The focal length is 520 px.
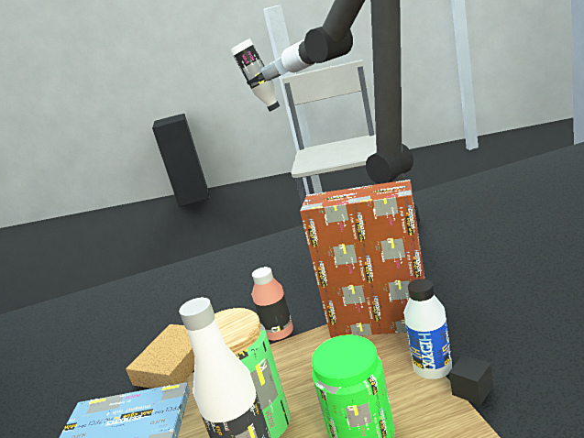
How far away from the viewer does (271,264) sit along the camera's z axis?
1051 mm

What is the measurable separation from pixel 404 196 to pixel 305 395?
0.955 feet

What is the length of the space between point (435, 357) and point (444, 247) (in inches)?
13.73

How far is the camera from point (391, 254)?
0.703 m

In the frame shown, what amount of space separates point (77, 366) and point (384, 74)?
2.402ft

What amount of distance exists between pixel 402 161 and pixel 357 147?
1.593 m

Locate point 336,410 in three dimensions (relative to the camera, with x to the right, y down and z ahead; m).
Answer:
(0.046, 0.201, 0.541)

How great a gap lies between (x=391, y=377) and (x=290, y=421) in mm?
143

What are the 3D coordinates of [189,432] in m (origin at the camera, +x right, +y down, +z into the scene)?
(-0.132, 0.276, 0.666)

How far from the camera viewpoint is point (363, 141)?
2661 mm

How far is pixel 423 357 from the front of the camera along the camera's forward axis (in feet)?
2.118

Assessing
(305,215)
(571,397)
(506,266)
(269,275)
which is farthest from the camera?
(506,266)

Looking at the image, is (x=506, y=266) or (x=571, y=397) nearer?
(x=571, y=397)

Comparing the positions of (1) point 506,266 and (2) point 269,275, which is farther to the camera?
(1) point 506,266

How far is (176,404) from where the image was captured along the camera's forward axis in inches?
27.53

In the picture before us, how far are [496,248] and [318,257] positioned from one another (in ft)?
1.214

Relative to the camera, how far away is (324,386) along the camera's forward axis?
0.540m

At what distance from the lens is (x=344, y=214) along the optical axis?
0.691m

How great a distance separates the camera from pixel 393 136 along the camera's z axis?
0.981 metres

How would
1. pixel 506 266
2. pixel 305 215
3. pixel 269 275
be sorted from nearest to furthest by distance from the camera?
pixel 305 215 → pixel 269 275 → pixel 506 266

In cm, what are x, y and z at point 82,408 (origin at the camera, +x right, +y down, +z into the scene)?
(-30.0, 27.0, 73.9)

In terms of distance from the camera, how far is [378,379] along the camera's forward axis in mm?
538
